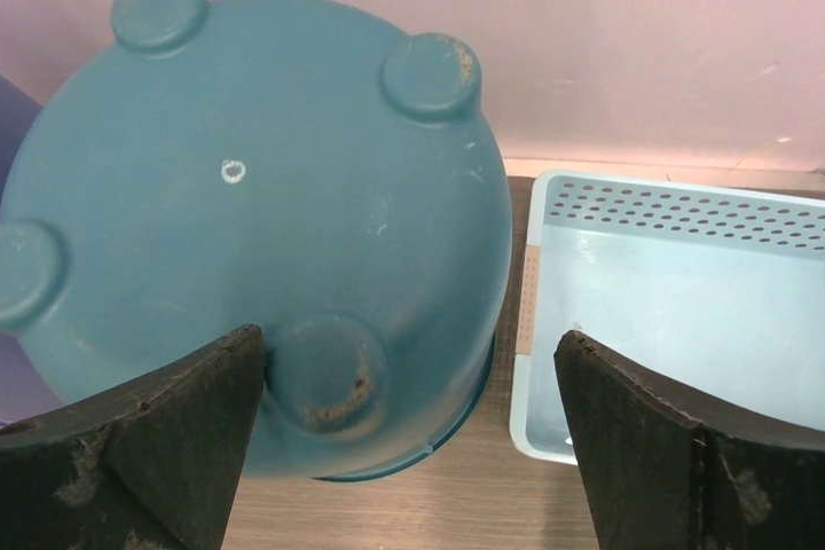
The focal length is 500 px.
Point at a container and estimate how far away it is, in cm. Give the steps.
Pixel: (258, 180)
Opposite edges: (30, 130), (497, 312)
Apparent size = sqrt((497 - 30)^2 + (312 - 130)^2) = 501 px
Actual size ≈ 18.2 cm
Depth = focal length * actual size / apparent size = 500 * 18.2 / 501 = 18.2 cm
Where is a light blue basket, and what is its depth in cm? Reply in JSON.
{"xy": [740, 287], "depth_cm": 42.8}
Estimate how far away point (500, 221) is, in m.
0.184
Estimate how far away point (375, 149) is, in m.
0.171
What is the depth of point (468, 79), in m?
0.175
